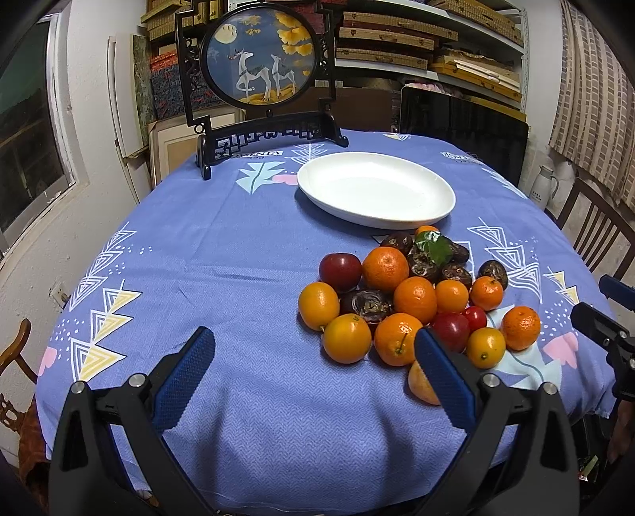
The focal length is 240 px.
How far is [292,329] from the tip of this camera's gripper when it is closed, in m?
0.08

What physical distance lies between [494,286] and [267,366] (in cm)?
23.2

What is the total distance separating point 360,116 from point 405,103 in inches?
10.53

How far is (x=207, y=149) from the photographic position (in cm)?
49.8

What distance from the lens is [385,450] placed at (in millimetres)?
122

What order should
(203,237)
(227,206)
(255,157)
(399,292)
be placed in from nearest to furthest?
(399,292), (203,237), (227,206), (255,157)

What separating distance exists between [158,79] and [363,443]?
6.233 feet

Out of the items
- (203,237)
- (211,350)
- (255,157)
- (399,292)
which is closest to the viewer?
(211,350)

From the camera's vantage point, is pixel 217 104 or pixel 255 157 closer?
pixel 255 157

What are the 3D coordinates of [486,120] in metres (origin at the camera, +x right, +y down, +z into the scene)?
(1.073, -0.875, 1.043)

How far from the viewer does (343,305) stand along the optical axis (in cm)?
20.7

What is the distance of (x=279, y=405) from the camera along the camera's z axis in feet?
0.50

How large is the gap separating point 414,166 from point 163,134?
144.8 centimetres

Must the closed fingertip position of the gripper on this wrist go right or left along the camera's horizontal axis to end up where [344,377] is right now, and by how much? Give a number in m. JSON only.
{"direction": "right", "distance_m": 0.023}

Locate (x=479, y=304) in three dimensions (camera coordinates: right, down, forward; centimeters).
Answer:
(17.1, 4.4, 20.8)

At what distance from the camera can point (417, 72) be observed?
1.01 meters

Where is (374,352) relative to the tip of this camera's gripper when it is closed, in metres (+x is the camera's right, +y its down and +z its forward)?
(0.050, 0.040, 0.057)

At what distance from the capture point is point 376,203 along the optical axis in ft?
1.19

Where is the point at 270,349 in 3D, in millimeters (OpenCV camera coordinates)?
(-36, 73, 192)

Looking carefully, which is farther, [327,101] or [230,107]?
[230,107]

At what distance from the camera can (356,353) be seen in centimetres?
16.9

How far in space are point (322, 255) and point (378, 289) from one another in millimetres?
87

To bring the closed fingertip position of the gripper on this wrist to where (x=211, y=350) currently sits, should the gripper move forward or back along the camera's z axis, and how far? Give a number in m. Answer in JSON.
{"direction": "back", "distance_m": 0.024}

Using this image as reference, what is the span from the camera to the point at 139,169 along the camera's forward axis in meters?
1.19

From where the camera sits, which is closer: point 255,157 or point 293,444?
point 293,444

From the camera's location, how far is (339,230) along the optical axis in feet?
1.04

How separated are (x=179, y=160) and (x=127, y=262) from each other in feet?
4.14
